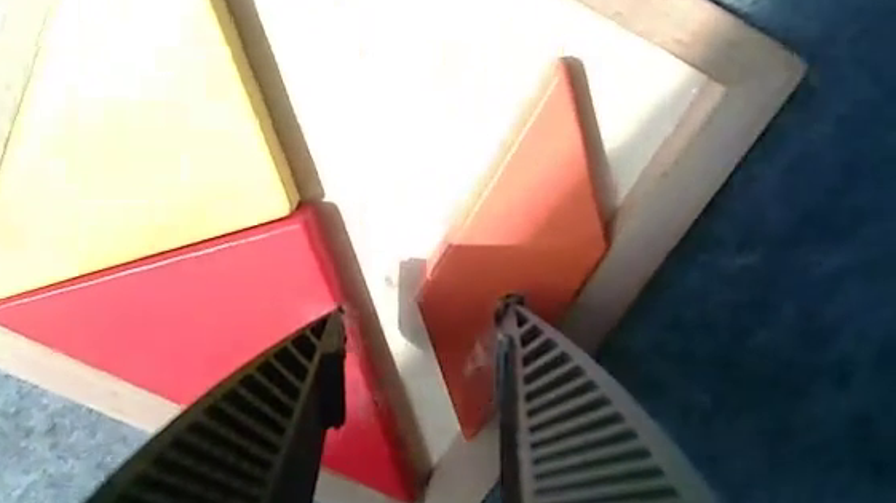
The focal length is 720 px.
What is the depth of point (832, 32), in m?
0.12
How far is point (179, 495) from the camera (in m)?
0.09
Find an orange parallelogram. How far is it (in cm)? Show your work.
Pixel: (521, 243)
Opposite edges: (466, 212), (581, 288)
Size in the image = sqrt((581 - 466)**2 + (288 - 212)**2) = 138 px
Real size ~ 2.5 cm
Depth = focal length * real size / size in the image = 720 * 2.5 / 138 = 13.0 cm
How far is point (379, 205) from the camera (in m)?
0.13
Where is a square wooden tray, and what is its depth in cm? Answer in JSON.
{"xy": [745, 82], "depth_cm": 11.6}
